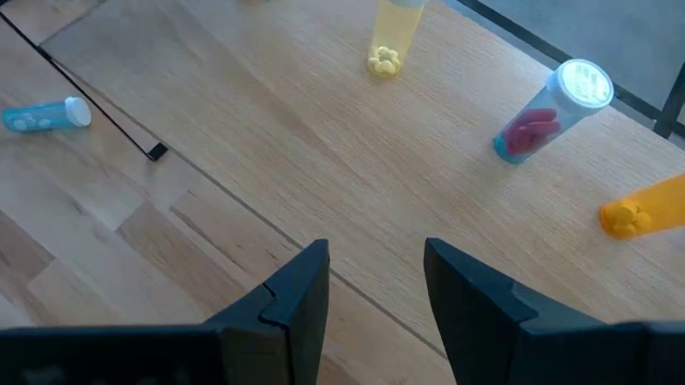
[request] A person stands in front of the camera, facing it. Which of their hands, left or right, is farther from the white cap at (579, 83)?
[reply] Right
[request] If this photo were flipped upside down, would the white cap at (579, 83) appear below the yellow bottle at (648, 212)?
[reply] Yes
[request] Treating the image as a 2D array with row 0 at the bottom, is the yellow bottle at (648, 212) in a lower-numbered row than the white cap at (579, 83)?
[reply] Yes
